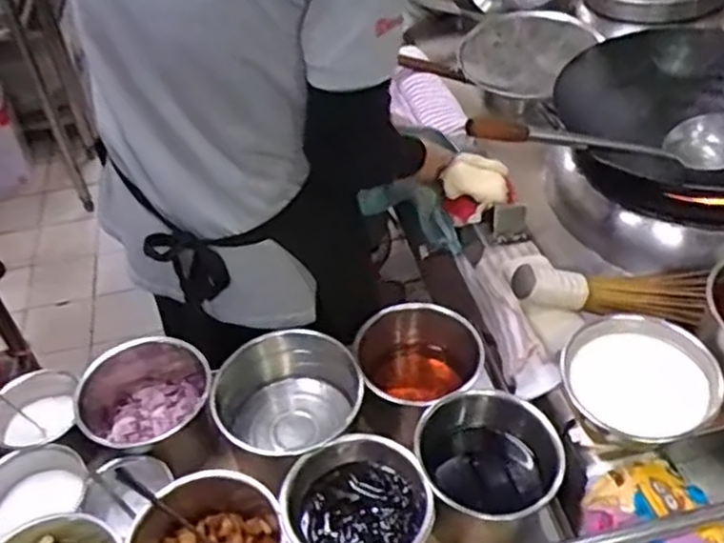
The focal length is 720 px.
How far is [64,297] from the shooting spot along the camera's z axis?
95.99 inches

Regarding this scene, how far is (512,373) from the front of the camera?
3.173 ft

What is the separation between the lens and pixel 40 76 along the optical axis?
2.374m

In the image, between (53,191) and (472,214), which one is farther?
(53,191)

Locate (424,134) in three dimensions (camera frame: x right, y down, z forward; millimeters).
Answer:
(92, -202, 1066)

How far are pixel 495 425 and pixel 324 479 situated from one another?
0.704 ft

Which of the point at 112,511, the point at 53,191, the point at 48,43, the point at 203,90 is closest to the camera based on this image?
the point at 203,90

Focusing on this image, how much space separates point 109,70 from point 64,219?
6.225ft

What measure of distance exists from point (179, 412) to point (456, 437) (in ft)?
1.195

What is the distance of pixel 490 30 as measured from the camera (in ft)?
5.339

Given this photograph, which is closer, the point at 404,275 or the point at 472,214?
the point at 472,214

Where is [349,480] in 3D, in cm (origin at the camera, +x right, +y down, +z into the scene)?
(-1.4, 22.9, 78.7)

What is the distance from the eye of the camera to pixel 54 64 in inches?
88.22

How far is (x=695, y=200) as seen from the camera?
3.463 ft

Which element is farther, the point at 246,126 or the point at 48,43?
the point at 48,43

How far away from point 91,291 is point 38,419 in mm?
1557

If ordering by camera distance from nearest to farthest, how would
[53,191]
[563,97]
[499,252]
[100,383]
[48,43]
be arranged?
[100,383]
[499,252]
[563,97]
[48,43]
[53,191]

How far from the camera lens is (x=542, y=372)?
91.9 cm

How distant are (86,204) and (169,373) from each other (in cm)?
171.9

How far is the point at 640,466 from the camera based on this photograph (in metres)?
0.802

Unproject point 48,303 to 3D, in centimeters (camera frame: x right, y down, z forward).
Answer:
(-106.5, 10.8, 244.2)

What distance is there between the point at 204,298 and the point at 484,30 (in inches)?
39.71

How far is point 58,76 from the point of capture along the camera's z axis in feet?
7.536
